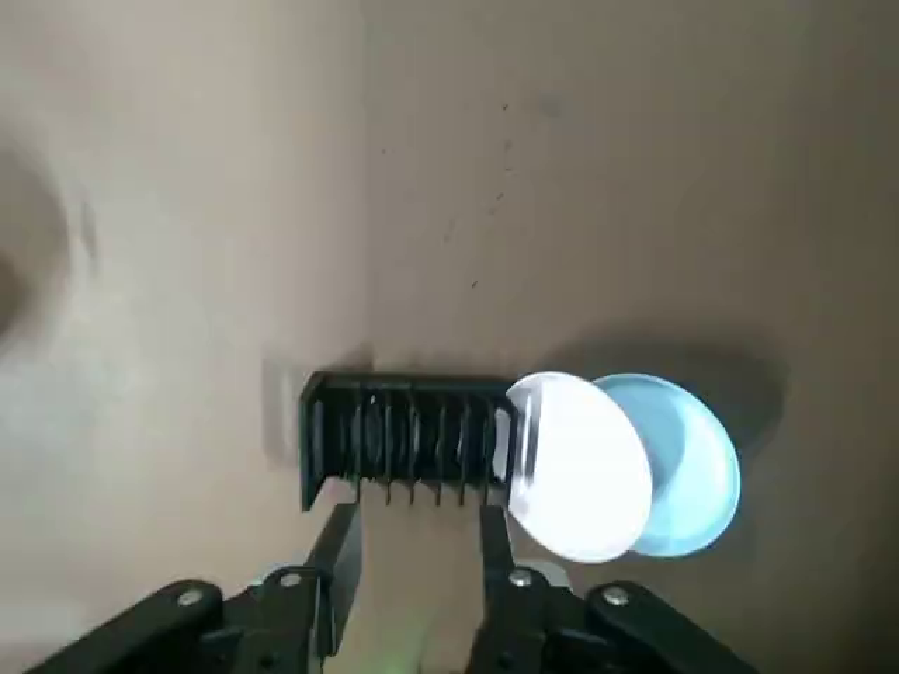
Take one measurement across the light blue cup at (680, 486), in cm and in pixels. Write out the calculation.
Actual size ≈ 17.1 cm
Edge pixels: (655, 376), (696, 551)
Size in pixels = √((696 − 655)² + (551 − 376)²) = 180 px
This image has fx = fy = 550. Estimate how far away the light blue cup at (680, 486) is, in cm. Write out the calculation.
Depth = focal length × actual size ÷ size in pixels = 550 × 17.1 ÷ 180 = 52.2 cm
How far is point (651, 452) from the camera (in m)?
0.55
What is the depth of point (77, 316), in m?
0.55
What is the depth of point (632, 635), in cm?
9.1
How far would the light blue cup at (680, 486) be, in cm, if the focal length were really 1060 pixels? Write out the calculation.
Depth = focal length × actual size ÷ size in pixels = 1060 × 17.1 ÷ 180 = 100.7 cm
